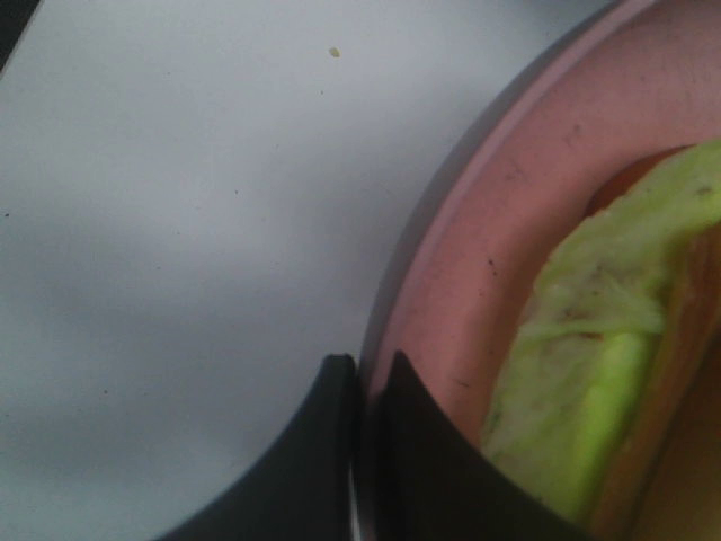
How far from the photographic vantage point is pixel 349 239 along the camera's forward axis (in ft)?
0.800

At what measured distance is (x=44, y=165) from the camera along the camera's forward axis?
19.0 centimetres

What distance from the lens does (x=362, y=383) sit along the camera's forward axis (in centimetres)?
10.4

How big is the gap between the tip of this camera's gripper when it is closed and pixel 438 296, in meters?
0.027

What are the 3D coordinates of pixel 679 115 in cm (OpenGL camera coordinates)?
(7.4, 3.1, -13.1)

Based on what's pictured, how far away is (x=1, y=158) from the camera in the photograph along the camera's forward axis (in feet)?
0.607

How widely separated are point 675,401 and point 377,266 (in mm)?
151

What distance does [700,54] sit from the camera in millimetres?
126

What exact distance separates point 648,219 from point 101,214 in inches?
6.83

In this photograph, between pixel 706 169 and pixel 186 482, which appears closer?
pixel 706 169

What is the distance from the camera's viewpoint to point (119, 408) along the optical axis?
0.224 metres

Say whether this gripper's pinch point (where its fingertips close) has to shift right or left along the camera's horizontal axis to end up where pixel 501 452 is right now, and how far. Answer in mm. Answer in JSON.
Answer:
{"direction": "right", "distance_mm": 31}

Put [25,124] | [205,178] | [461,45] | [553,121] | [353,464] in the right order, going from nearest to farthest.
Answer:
[353,464] → [553,121] → [25,124] → [205,178] → [461,45]

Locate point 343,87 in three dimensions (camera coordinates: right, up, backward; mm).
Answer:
(-7, 64, -223)

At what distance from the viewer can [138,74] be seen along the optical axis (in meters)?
0.194

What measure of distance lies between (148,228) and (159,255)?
1.1cm

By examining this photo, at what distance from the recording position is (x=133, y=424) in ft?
0.749

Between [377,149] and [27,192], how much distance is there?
13.0 cm

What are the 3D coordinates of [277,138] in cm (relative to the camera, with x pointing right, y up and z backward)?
(-3.2, 4.3, -21.8)

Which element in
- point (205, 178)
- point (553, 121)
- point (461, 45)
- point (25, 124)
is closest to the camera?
point (553, 121)

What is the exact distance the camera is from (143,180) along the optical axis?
0.669ft

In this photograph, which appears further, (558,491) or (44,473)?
(44,473)

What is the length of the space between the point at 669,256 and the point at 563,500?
0.184ft

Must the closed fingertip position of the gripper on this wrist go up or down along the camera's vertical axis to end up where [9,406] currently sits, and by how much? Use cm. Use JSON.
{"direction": "down", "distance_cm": 2.6}

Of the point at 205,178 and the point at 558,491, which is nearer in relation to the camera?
the point at 558,491

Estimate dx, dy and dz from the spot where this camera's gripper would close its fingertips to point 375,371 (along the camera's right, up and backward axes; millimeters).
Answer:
(3, 8, 15)

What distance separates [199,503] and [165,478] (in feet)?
0.072
